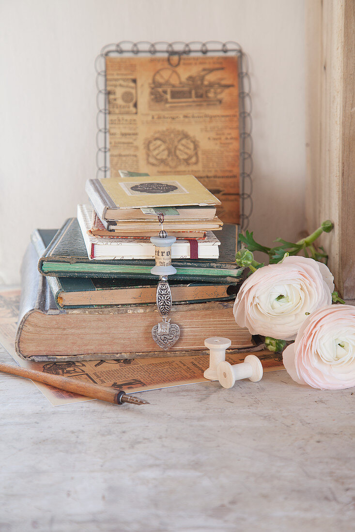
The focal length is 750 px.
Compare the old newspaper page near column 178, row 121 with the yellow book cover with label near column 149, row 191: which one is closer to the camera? the yellow book cover with label
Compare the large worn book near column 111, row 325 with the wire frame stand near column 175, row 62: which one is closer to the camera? the large worn book
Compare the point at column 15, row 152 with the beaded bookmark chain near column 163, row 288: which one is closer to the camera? the beaded bookmark chain near column 163, row 288
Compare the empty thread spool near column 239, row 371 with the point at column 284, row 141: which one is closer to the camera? the empty thread spool near column 239, row 371
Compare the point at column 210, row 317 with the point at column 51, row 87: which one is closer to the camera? the point at column 210, row 317
